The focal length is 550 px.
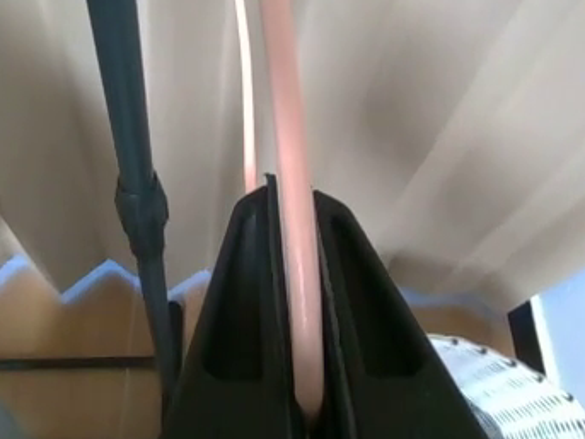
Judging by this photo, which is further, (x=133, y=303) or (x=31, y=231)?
(x=133, y=303)

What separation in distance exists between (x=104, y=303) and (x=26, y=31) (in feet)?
2.257

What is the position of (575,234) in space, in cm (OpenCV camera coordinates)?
(46.9, 2.6, 95.9)

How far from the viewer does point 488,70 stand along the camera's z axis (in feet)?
2.065

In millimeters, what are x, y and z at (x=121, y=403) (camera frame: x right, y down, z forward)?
(-322, 349, 1017)

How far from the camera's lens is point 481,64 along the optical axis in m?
0.621

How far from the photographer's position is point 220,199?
878mm

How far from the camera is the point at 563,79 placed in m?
0.633

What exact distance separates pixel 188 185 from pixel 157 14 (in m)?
0.340

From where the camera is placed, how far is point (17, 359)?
39.76 inches

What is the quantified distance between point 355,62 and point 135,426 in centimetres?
76.6

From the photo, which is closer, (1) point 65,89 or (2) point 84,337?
(1) point 65,89

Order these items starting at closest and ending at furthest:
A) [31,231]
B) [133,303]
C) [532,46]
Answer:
[532,46], [31,231], [133,303]

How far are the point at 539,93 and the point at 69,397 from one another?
0.916 m

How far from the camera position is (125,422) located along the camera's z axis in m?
1.005

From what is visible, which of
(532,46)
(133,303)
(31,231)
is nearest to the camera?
(532,46)

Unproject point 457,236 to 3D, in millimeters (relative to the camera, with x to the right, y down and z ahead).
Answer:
(287, 31, 993)

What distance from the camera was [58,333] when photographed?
3.447 feet

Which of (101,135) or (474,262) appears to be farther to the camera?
(474,262)

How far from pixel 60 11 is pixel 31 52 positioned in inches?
2.76

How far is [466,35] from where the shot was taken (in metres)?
0.595

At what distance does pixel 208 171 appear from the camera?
2.621ft

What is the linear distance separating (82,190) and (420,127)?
0.500m
